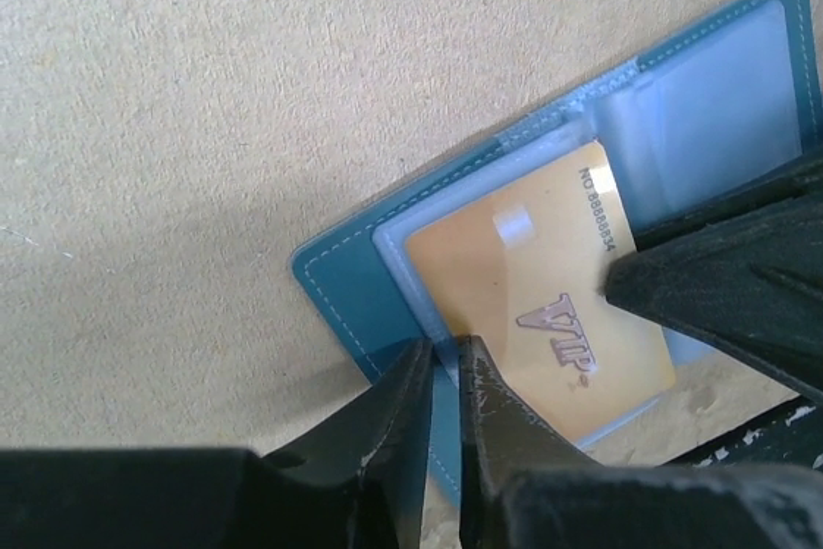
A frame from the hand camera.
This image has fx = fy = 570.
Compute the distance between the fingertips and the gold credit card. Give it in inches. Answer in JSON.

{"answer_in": 1.1}

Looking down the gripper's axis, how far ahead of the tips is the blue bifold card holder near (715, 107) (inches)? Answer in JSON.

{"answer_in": 2.2}

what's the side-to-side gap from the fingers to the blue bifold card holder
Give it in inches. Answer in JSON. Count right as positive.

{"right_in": 3.0}

